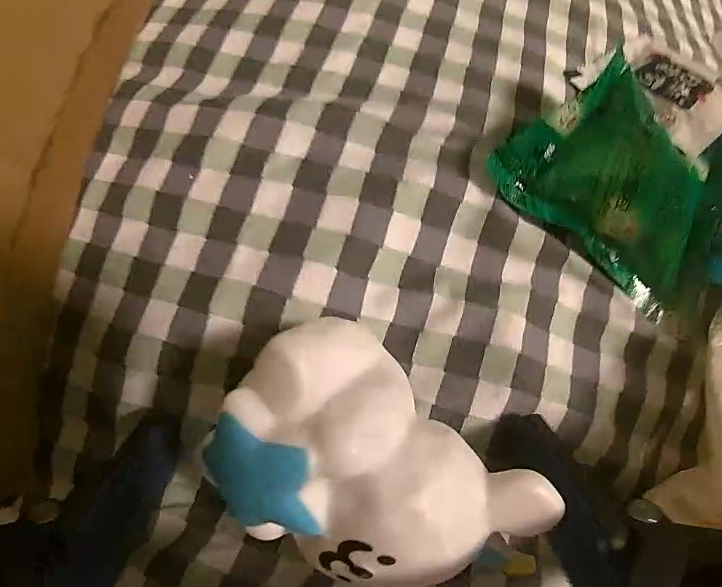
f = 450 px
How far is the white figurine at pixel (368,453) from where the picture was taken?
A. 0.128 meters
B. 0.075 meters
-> B
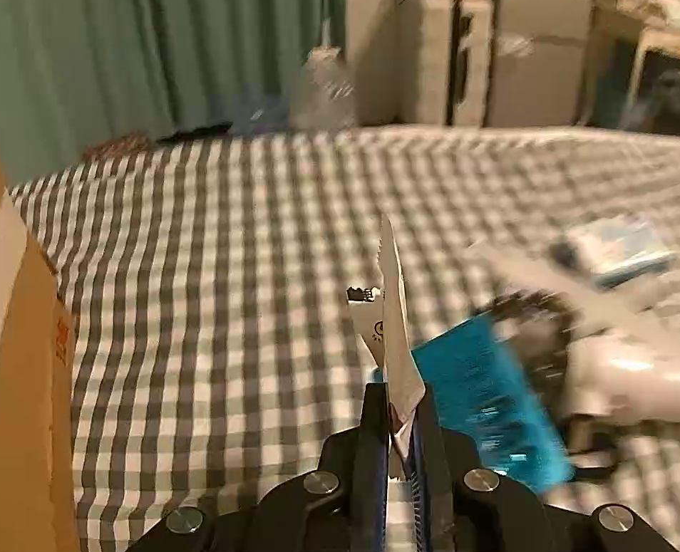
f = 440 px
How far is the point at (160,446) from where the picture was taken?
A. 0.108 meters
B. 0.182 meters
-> B
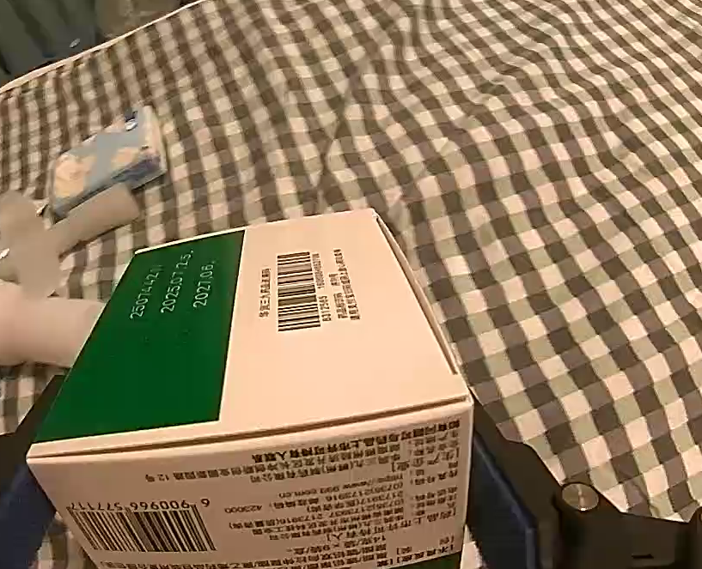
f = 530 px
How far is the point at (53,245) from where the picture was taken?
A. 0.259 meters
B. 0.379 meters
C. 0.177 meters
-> A
